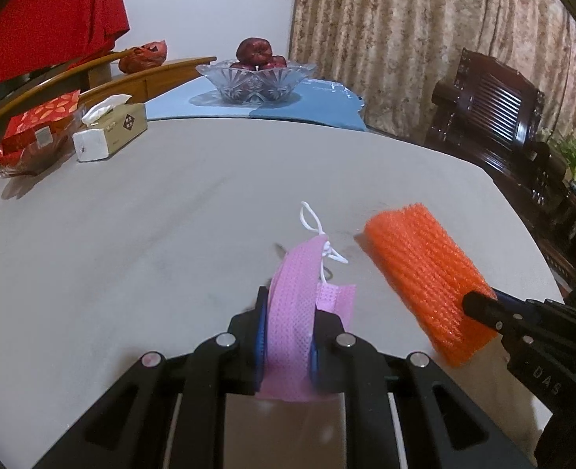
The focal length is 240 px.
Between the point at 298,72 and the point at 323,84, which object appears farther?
the point at 323,84

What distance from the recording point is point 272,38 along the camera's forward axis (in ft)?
5.439

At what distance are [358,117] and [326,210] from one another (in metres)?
0.344

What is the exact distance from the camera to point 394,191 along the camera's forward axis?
0.836 ft

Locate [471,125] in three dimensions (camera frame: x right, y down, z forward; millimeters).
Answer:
(1244, -736, 1171)

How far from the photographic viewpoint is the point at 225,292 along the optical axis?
15.2 cm

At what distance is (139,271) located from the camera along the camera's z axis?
0.155 metres

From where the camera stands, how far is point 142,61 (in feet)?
2.526

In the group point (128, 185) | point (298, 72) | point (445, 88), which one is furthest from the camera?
point (445, 88)

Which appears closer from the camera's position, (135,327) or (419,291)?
(135,327)

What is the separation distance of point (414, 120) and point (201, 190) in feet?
6.802

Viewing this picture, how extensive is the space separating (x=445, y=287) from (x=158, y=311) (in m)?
0.198

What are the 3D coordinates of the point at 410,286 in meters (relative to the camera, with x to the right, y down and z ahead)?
(0.087, 0.037, 0.155)

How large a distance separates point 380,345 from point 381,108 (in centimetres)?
217.2

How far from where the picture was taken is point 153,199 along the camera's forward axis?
21.5 centimetres

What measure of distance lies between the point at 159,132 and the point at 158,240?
0.270m

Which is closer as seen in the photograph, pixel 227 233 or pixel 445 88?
pixel 227 233

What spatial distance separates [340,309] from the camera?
122mm

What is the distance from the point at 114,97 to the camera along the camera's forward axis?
0.273 meters

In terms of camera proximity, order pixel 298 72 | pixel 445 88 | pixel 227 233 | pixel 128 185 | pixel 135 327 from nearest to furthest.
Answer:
pixel 135 327
pixel 227 233
pixel 128 185
pixel 298 72
pixel 445 88

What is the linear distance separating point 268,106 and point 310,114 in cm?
8.8

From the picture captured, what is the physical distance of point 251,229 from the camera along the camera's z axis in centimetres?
19.5

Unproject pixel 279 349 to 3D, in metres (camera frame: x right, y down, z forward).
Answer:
(-0.003, 0.042, 0.082)
